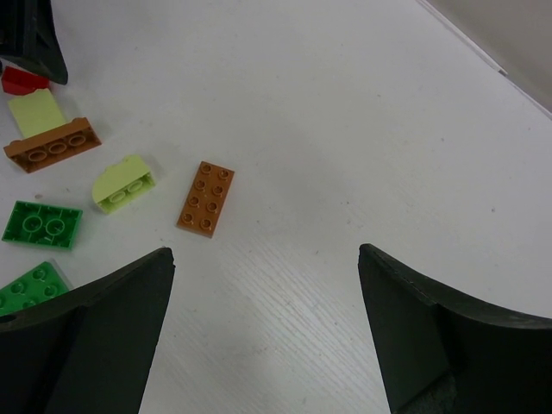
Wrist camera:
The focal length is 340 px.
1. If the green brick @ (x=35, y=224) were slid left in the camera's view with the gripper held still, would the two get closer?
no
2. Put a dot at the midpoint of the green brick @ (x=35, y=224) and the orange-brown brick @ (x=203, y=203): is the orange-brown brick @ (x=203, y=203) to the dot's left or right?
right
